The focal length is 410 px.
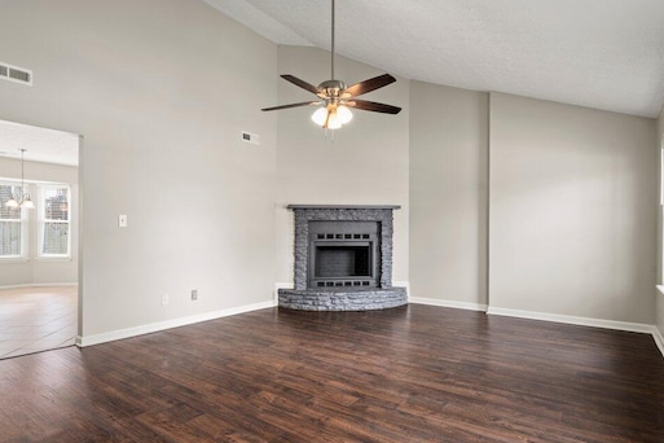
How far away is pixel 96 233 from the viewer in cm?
401

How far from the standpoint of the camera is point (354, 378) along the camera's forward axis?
325cm

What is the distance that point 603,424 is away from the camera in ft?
8.58

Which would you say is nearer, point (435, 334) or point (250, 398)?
point (250, 398)

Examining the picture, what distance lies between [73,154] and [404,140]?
6103 millimetres

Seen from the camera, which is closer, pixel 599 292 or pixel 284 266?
pixel 599 292

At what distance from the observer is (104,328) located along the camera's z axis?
4079mm

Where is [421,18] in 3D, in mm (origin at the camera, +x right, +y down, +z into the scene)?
(830, -1911, 3959)

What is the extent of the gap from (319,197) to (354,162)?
2.60 feet

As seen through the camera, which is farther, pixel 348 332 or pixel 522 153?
pixel 522 153

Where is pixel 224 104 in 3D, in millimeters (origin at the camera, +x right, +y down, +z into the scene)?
(-1469, -1585, 5476)

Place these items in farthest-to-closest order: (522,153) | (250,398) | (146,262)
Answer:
(522,153), (146,262), (250,398)

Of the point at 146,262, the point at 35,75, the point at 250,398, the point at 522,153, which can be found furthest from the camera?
the point at 522,153

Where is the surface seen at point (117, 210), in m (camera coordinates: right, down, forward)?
(-2.30, -0.12, 4.22)

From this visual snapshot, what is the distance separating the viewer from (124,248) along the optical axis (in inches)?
169

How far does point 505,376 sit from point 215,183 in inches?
156

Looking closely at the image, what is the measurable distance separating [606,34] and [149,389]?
4228mm

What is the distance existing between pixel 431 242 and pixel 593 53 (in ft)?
11.4

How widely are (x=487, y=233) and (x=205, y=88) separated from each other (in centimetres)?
440

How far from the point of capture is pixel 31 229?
8.31 meters

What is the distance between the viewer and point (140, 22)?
4430 millimetres

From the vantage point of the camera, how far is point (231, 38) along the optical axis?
5558 millimetres

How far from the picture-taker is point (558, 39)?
3.44m
